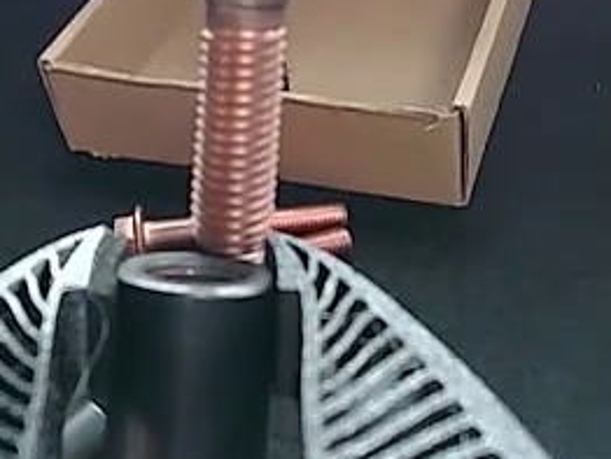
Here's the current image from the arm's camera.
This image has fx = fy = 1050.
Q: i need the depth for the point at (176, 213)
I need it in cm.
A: About 35.9cm.
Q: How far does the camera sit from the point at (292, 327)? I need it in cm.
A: About 12.4cm.
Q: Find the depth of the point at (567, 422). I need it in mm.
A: About 282mm.
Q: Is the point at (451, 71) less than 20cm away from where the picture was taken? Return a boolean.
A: False
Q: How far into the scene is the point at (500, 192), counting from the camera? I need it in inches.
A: About 13.8in.
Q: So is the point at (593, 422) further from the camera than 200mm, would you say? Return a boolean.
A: True
